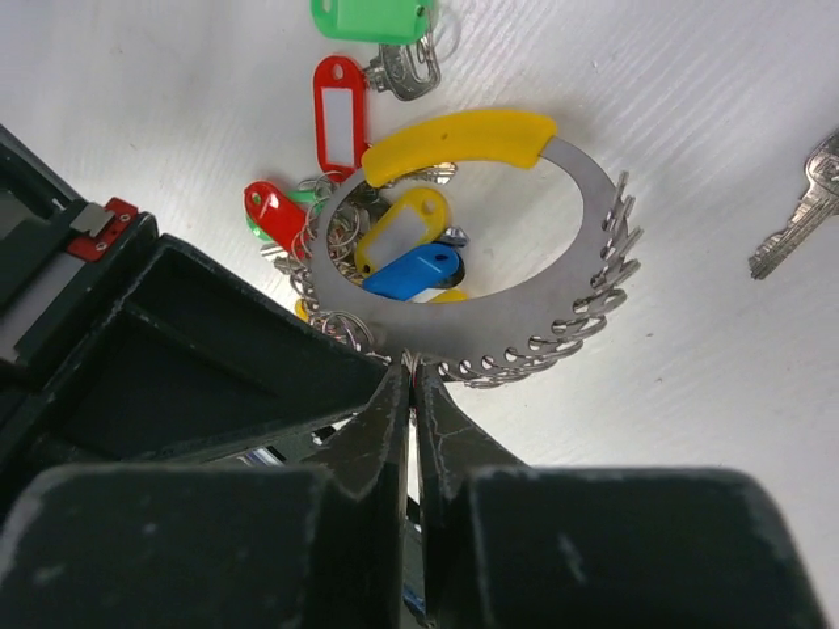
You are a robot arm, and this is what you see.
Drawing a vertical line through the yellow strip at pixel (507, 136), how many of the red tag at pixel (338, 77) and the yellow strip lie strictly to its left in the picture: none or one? one
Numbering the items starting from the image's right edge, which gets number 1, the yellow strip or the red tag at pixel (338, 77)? the yellow strip
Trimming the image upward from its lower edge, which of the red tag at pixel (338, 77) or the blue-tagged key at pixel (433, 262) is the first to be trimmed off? the blue-tagged key
